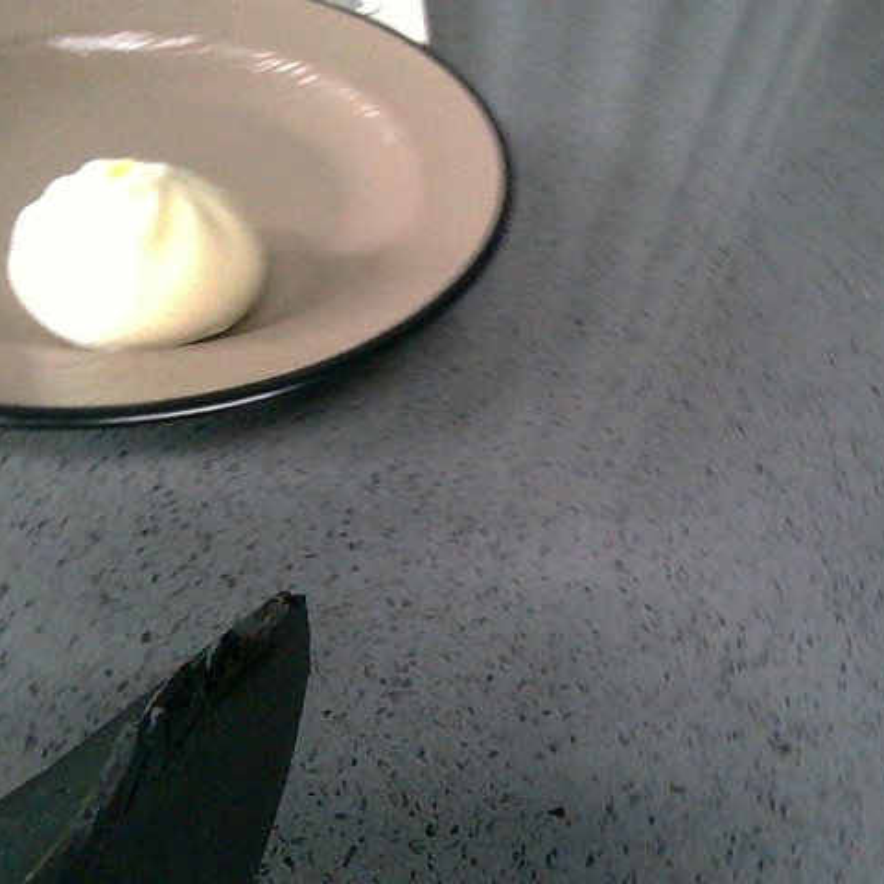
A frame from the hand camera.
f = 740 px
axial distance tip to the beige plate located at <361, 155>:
210 millimetres.
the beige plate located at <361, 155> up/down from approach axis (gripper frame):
Up by 29 millimetres.
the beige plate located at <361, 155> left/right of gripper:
Left.
